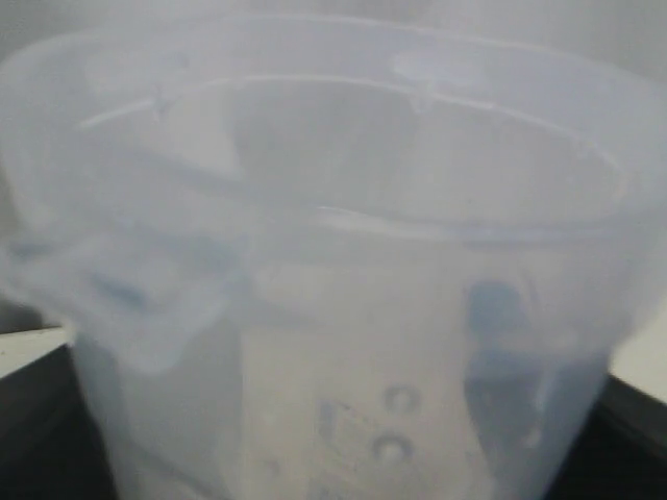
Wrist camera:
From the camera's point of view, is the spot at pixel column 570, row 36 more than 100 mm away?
Yes
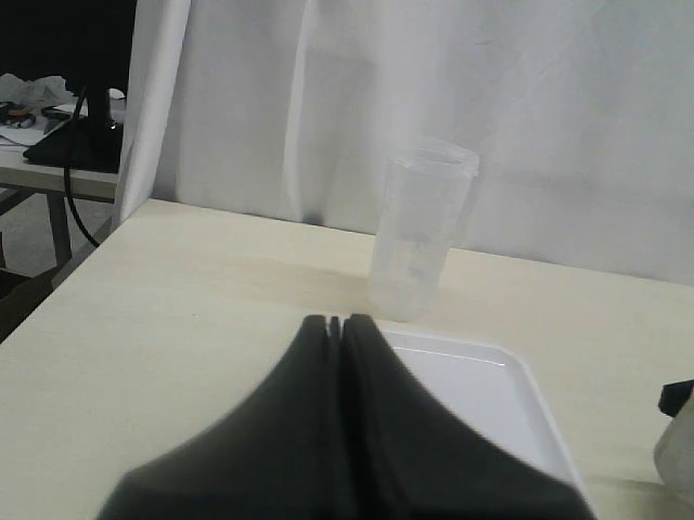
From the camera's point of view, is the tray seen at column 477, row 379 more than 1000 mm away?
No
